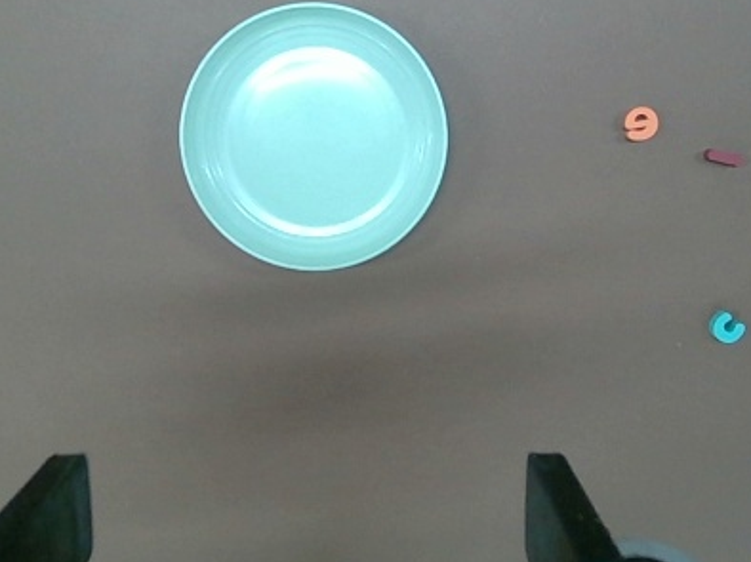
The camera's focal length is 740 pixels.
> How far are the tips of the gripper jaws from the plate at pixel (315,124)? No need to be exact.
41 centimeters.
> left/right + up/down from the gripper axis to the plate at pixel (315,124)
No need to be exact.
2 centimeters left; 8 centimeters up.
